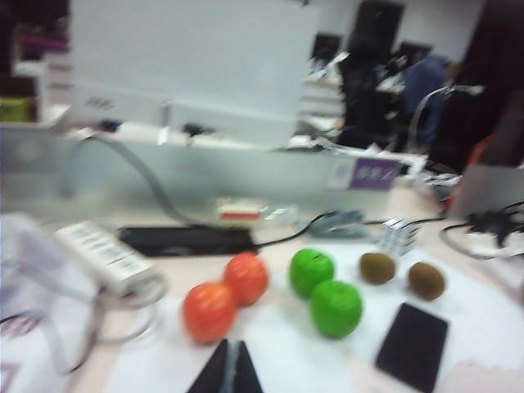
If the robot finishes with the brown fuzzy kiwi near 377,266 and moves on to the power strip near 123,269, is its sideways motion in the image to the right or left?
Left.
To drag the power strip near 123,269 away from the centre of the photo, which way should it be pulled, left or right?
Left.
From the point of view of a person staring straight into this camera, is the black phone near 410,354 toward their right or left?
Left.
